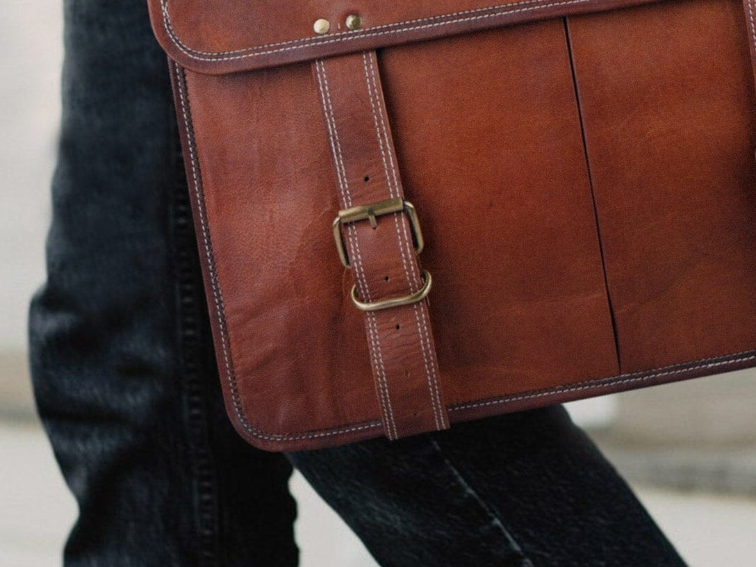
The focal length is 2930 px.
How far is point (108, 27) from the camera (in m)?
1.59
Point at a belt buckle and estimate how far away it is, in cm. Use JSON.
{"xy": [372, 222], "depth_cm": 139.2}
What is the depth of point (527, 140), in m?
1.40
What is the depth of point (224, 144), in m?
1.41
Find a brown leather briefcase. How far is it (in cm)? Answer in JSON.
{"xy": [575, 86], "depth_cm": 140.8}
